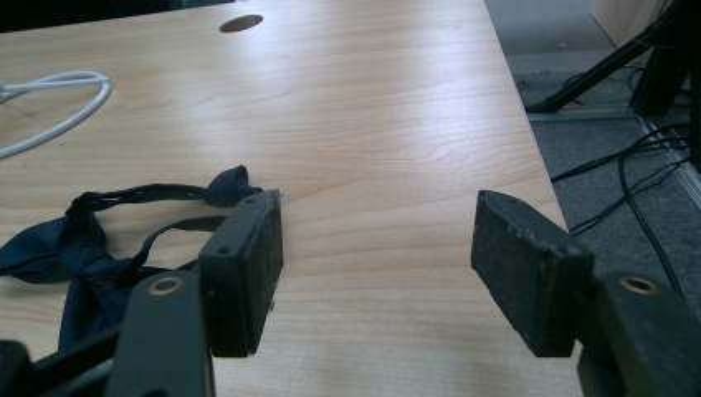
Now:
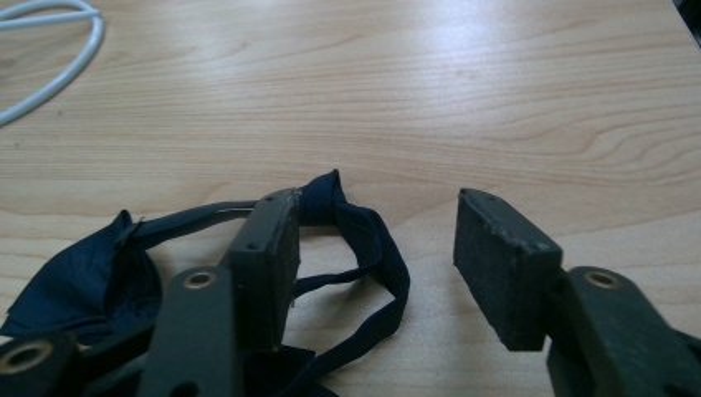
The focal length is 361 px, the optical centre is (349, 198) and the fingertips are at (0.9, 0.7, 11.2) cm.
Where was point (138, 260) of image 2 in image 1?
[90, 223]
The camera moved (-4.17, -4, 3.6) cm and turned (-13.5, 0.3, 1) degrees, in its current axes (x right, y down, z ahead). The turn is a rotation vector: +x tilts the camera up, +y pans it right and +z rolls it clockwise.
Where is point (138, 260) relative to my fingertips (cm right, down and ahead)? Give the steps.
Same point in image 1: (90, 223)
Lens distortion: small
With the camera's turn undone = (90, 223) rotated by (13.5, -0.3, -1) degrees = (84, 142)
Shift in y = 142 - 260 = -118 px
Pixels from centre = 142 - 198 = -56 px
Depth = (focal length * move down - pixels from centre * move ahead) / shift = (361 * (-4) - (-56) * 3.6) / (-118) = (-1444 - (-201.6)) / (-118) = -1242.4 / (-118) = 10.5 cm
Right of the camera = (x - centre x) * depth / focal length = (138 - 349) * 10.5 / 361 = -6.1 cm
Down from the camera = (y - centre y) * depth / focal length = (260 - 198) * 10.5 / 361 = 1.8 cm
Offset = (right, down, depth) - fingertips = (-6.1, 1.8, 10.5) - (0.9, 0.7, 11.2) = (-7.0, 1.1, -0.7) cm
Would closing now pinch that exact spot? no
